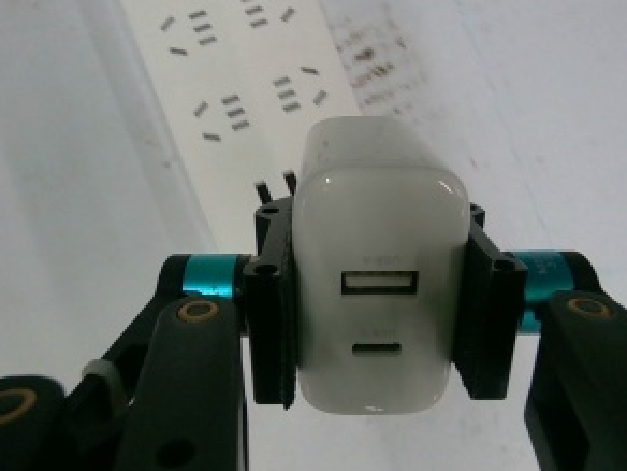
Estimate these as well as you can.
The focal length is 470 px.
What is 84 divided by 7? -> 84 divided by 7 is 12.
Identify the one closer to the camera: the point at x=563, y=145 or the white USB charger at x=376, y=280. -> The white USB charger at x=376, y=280.
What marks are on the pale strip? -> It has groups of short, dark grey dashes set at various angles.
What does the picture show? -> A black gripper with teal parts holds a white charger with two ports above a pale, slightly marked surface.
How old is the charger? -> I can't tell the charger's age from the photo.
